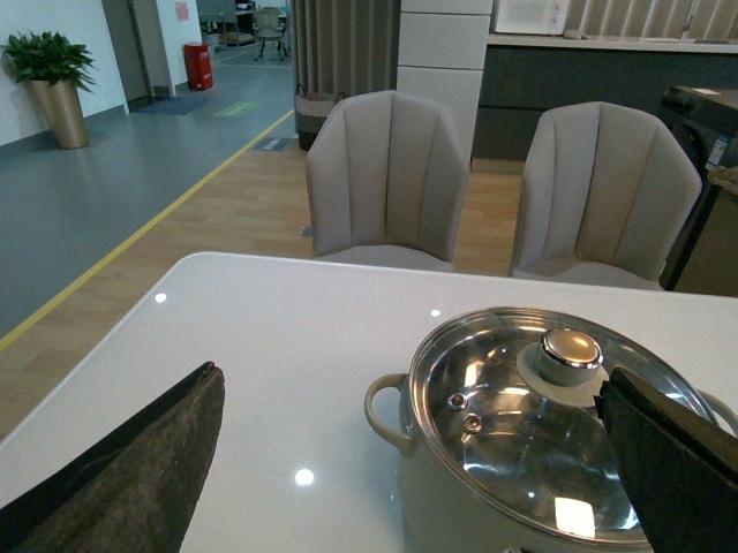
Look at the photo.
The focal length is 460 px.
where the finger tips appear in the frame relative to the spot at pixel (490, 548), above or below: Above.
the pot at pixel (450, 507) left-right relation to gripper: Right.
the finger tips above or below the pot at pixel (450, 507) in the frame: Above.
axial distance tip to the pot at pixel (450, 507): 12.6 centimeters.
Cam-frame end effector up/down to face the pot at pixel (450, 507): Down.
